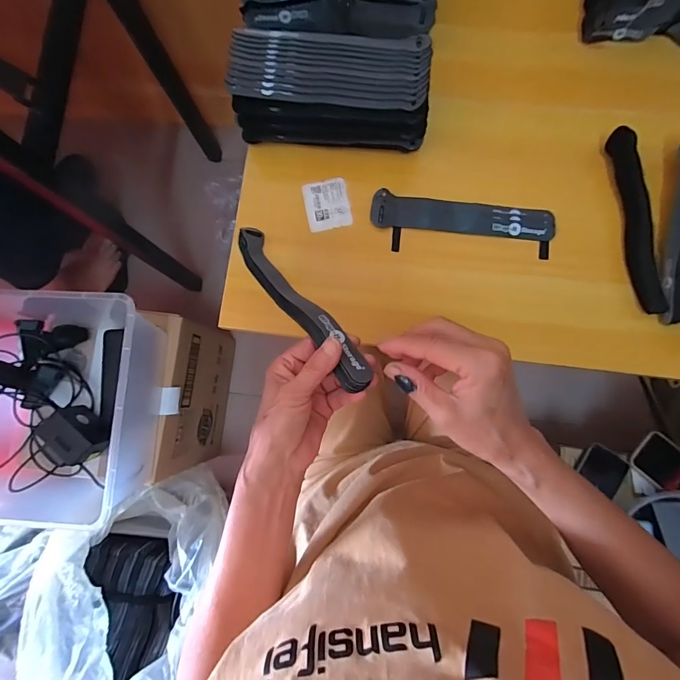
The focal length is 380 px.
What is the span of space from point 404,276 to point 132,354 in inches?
14.61

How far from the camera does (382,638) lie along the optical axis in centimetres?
20.0

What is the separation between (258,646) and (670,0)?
699mm

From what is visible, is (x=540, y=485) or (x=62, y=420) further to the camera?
(x=62, y=420)

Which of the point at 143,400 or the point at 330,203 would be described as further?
the point at 143,400

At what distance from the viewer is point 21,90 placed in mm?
458

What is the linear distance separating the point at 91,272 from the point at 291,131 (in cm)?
72.5

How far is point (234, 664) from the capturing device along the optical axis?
215 mm

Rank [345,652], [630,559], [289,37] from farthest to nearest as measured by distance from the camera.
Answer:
[289,37], [630,559], [345,652]

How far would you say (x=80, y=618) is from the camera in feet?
1.80

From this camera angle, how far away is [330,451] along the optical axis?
1.521ft

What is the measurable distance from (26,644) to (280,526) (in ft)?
1.68

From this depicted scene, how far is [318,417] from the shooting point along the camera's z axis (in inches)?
12.92

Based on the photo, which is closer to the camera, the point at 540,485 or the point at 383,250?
the point at 540,485

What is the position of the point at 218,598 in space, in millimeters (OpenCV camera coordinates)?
(-93, 199, 293)

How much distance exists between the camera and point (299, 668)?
0.644 feet

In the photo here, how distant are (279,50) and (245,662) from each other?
1.662ft

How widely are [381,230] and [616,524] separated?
33.3cm

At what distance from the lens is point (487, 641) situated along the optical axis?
0.20 m

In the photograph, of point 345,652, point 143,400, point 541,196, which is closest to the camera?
point 345,652

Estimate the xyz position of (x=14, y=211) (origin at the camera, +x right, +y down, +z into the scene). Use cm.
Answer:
(-60.4, -23.8, 70.9)

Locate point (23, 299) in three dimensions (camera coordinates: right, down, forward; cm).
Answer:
(-52.7, -6.7, 63.6)

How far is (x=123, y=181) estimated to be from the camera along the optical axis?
1.11m
